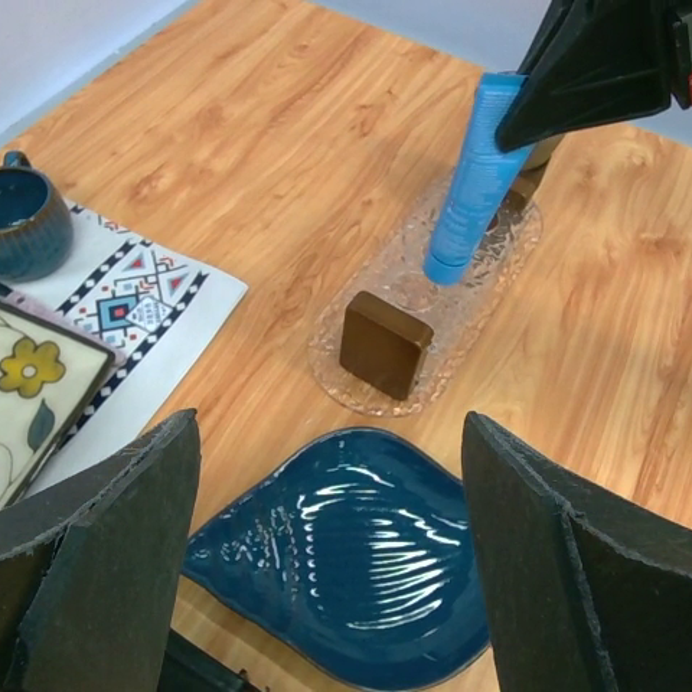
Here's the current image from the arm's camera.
- if the hand moves 0.5 m straight ahead, does it still fall short of the light blue toothpaste at (475, 180)
True or false?
= False.
- Along the gripper's pointing direction, would the dark blue leaf-shaped dish at (362, 555) lie beyond a 0.13 m advance? True or false?
= False.
- Would you need to slide right to line up with the dark blue leaf-shaped dish at (362, 555)? True or false?
= True.
- On which side, left or right, of the fingers is the light blue toothpaste at (475, 180)?
= right
